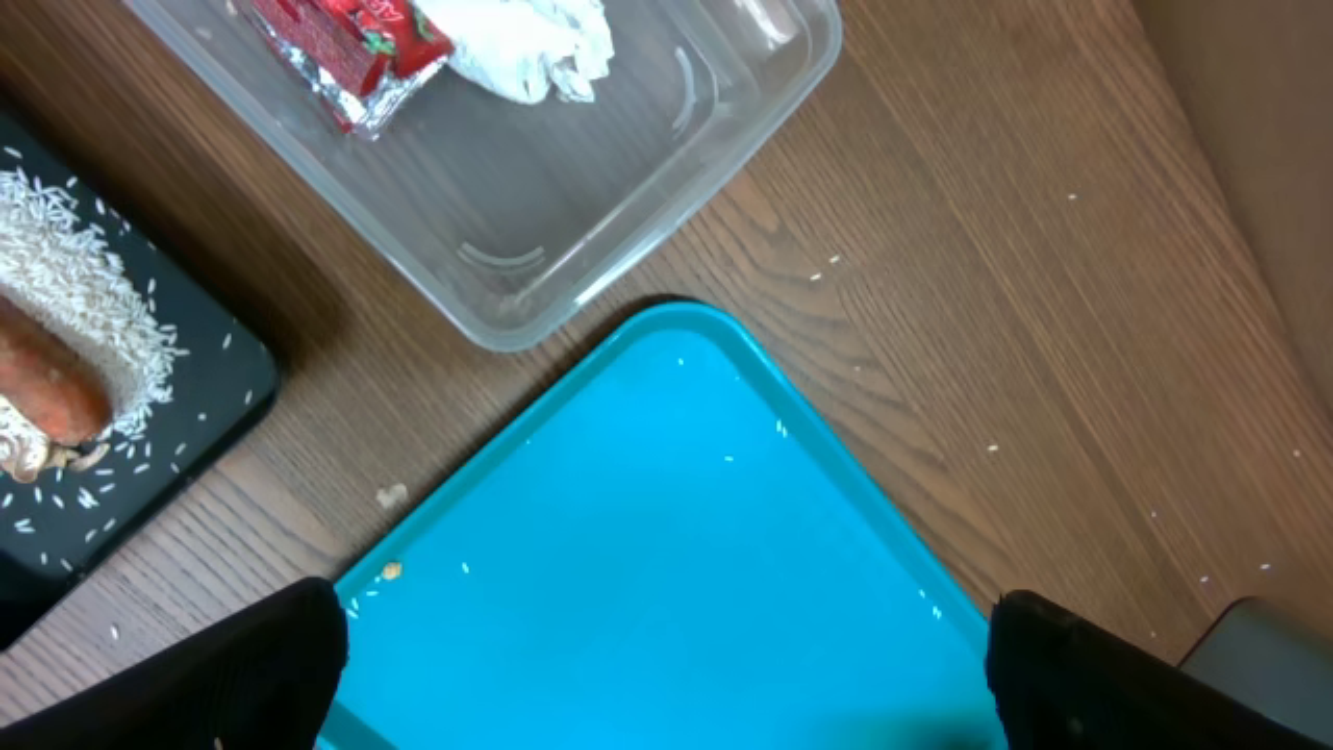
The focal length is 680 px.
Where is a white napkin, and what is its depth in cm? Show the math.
Location: (534, 42)
Edges: (457, 52), (613, 52)
Span in the image = 613 - 457 = 156 px
Physical span ≈ 6.5 cm
Depth = focal length * physical span / span in the image = 680 * 6.5 / 156 = 28.3 cm
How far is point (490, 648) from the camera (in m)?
0.358
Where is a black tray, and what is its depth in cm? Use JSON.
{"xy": [223, 378], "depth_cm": 29.9}
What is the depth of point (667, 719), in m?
0.391
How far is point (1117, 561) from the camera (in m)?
0.461
